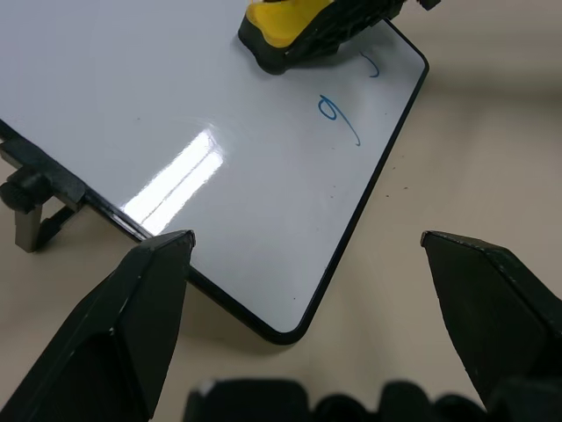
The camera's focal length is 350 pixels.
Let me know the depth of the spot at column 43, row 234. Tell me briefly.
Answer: 18.9cm or so.
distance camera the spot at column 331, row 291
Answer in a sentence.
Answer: I'd estimate 15.8cm.
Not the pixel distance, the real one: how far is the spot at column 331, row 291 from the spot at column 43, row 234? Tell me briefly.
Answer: Roughly 15.8cm in a straight line.
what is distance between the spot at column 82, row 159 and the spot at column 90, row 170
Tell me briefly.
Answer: Approximately 0.5cm.
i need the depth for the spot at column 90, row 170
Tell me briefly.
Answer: Close to 12.6cm.
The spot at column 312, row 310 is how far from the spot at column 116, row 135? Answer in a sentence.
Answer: My estimate is 10.8cm.
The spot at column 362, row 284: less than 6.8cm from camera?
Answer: no
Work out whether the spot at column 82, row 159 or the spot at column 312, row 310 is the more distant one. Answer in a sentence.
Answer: It would be the spot at column 312, row 310.
